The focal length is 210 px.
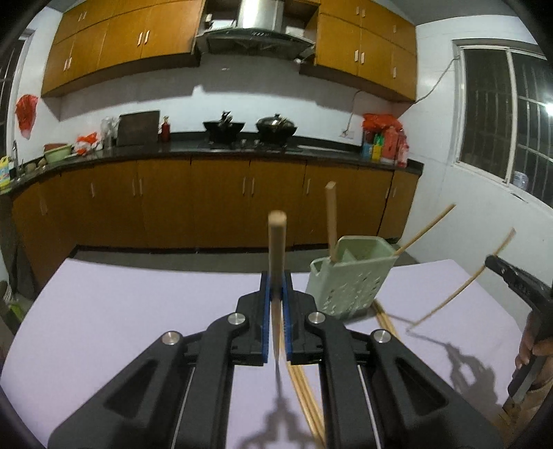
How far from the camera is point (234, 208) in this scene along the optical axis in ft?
4.702

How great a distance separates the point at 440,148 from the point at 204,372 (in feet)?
6.924

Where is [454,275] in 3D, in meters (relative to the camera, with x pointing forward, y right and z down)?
(0.493, 0.580, 0.164)

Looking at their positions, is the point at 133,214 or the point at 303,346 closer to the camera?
the point at 303,346

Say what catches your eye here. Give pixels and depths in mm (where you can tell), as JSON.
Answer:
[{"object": "window", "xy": [501, 121]}, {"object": "pale lilac cloth", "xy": [121, 311], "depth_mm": 290}, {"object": "green perforated utensil holder", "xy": [349, 276], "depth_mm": 288}, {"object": "wooden chopstick", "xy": [277, 249]}]

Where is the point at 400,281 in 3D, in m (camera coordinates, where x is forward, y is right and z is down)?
(0.467, 0.323, 0.146)

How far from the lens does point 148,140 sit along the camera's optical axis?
150.2 centimetres

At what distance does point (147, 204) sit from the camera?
1.270 metres

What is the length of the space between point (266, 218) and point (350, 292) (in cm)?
123.1

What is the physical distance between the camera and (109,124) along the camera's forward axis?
128.3 centimetres

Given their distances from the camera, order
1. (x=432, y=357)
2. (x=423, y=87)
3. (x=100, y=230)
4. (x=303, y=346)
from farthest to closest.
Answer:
1. (x=423, y=87)
2. (x=100, y=230)
3. (x=432, y=357)
4. (x=303, y=346)

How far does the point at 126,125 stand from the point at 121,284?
5.768ft

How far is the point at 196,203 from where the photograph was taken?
4.449 ft

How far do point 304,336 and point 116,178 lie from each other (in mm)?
1570

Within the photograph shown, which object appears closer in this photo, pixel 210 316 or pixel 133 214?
pixel 210 316

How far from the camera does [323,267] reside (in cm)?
28.6

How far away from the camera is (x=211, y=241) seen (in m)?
1.510

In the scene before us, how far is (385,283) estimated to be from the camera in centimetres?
45.9
